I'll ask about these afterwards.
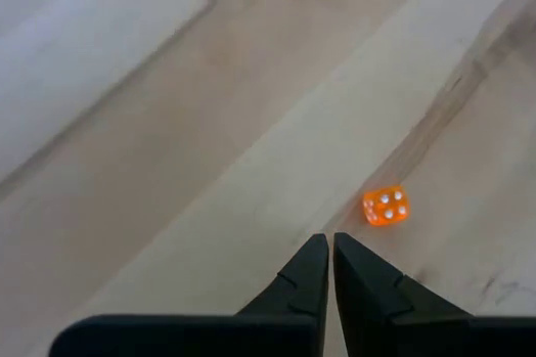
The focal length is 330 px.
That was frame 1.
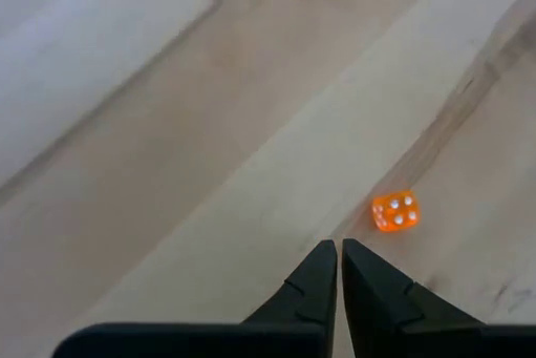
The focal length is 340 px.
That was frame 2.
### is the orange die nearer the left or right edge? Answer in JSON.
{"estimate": "right"}

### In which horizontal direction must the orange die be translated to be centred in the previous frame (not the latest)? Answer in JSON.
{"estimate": "left"}

